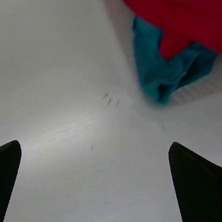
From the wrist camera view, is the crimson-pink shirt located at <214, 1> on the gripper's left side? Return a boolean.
false

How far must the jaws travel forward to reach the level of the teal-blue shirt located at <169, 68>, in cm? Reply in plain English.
The approach-axis offset between the TCP and the teal-blue shirt located at <169, 68> is 17.4 cm.

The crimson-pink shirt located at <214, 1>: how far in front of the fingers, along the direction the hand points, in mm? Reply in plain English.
Along the tool axis, the crimson-pink shirt located at <214, 1> sits beyond the tool tip by 195 mm.

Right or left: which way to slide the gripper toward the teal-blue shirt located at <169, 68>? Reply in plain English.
Compared with the jaws, the teal-blue shirt located at <169, 68> is off to the right.

